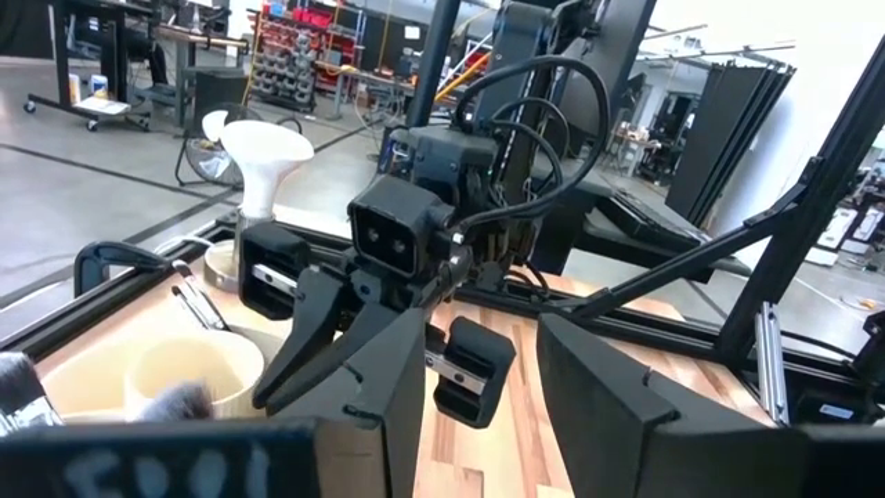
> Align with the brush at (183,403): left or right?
Left.
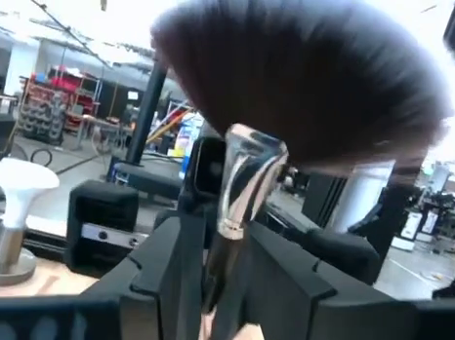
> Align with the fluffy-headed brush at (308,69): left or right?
Right.
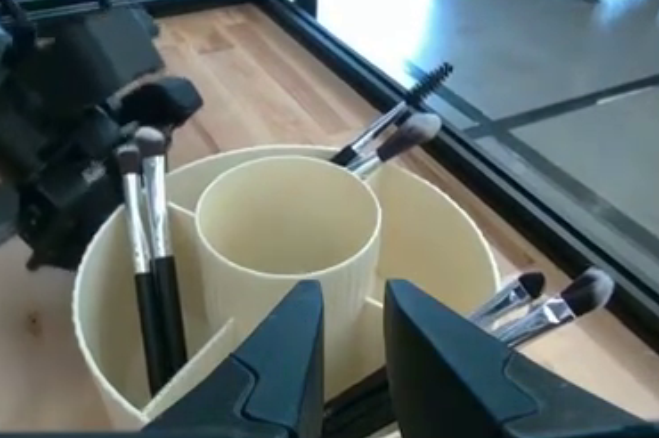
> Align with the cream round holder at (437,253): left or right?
Right.
